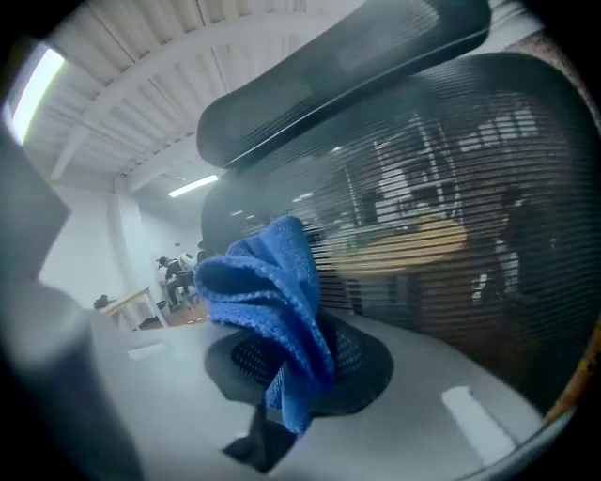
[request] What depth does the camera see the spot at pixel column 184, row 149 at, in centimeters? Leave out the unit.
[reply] 185.2
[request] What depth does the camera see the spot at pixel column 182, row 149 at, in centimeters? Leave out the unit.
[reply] 183.7
